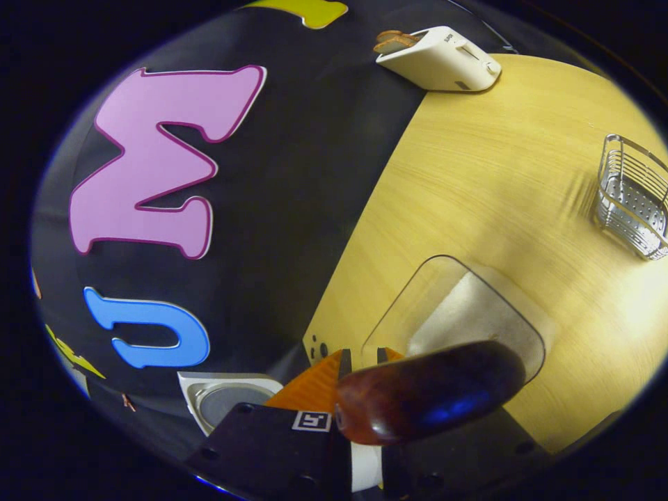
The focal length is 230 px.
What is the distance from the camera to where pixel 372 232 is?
0.498 m

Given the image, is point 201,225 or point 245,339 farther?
point 245,339

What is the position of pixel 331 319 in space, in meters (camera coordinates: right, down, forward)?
(-0.009, 0.217, 0.600)

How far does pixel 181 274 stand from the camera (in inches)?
13.52

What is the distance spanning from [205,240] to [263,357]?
489 millimetres

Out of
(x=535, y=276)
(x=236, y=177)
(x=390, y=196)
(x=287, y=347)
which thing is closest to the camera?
(x=535, y=276)

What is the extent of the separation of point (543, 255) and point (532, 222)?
5.0 centimetres

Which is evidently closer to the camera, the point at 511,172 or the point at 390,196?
the point at 511,172

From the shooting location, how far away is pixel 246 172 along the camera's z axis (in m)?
0.329

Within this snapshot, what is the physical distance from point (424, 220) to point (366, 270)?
0.624ft

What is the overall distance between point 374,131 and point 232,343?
0.671 metres

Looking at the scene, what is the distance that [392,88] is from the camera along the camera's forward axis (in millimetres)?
350

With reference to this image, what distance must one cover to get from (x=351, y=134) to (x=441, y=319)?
0.408m

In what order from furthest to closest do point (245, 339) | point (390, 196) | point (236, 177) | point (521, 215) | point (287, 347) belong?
point (287, 347) → point (245, 339) → point (390, 196) → point (236, 177) → point (521, 215)

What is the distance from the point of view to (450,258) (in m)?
0.307

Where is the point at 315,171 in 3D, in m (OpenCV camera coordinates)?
(-0.037, -0.169, 0.399)

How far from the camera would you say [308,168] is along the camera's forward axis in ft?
1.275

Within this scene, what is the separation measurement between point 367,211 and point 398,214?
0.112m

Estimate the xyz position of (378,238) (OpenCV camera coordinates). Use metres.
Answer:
(0.096, -0.030, 0.480)

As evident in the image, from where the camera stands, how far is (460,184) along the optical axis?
30.7 cm

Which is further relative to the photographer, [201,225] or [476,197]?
[201,225]

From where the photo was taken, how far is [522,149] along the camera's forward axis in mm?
203

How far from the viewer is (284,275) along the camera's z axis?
1.659 ft
